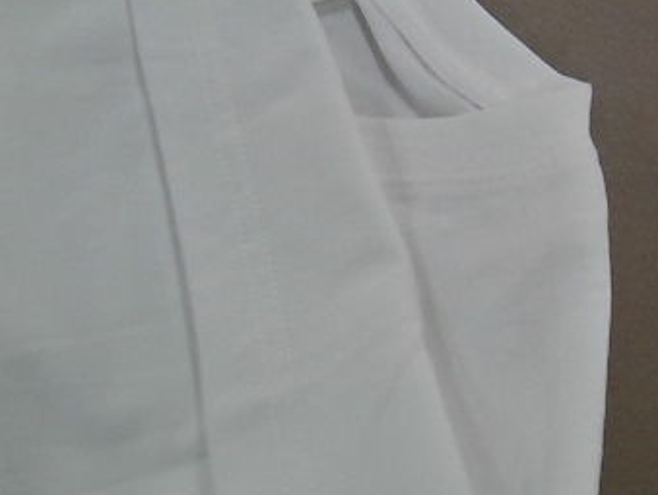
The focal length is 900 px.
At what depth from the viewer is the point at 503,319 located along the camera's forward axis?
0.225 m

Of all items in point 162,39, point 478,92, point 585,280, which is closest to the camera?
point 585,280

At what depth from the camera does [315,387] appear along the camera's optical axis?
23.1cm

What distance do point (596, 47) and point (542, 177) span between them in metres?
0.063

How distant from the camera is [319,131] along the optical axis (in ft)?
0.857

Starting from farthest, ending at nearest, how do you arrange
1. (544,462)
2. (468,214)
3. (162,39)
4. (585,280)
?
(162,39), (468,214), (585,280), (544,462)

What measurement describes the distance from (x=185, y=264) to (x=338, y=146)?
5.4 centimetres

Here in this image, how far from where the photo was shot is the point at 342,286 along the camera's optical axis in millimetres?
240

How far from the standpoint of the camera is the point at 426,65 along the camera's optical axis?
272mm

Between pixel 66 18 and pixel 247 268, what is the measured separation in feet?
0.355

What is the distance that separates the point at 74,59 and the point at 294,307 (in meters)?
0.111

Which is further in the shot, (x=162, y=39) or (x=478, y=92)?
(x=162, y=39)

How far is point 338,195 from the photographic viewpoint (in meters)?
0.251

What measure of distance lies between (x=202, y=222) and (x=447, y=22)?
0.098 meters

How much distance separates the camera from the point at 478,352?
0.735 feet

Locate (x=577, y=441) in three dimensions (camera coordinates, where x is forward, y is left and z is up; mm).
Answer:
(198, -56, -44)

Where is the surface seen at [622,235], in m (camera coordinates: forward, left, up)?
(0.252, -0.084, 0.003)

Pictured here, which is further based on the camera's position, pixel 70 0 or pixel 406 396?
pixel 70 0

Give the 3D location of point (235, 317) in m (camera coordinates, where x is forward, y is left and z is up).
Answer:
(0.244, 0.025, -0.019)

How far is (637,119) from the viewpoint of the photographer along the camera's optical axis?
0.877ft

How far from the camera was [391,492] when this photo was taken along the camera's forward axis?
21.0cm

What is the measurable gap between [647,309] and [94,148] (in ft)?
0.545

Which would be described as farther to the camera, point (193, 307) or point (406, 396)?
point (193, 307)
